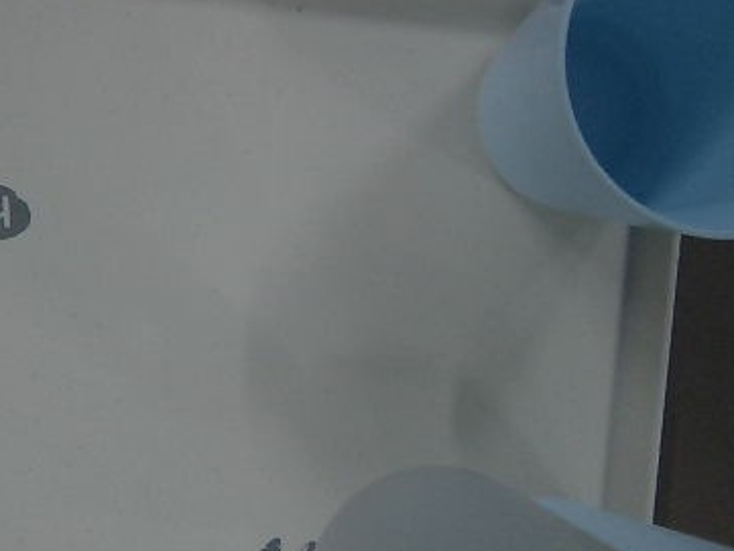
What depth does the camera see pixel <283, 275> at? Roughly is fine.
Answer: around 277 mm
Please estimate how far pixel <495, 186> lies from pixel <261, 15>. Roughly is fine.
Answer: around 86 mm
what depth is pixel <118, 17> at
Roughly is fine.
Answer: around 265 mm
Give the 3D distance separating pixel <41, 383> and pixel <179, 495>. Roughly is fine.
Answer: around 52 mm
Given 470 mm, is pixel <261, 15> nearer the camera than that?
Answer: yes
Measure how far pixel <118, 17> and pixel <283, 275> are from each other. Roughly is fine.
Answer: around 89 mm
How far back from the lens is pixel <179, 495>? Roughly is fine.
Answer: around 272 mm
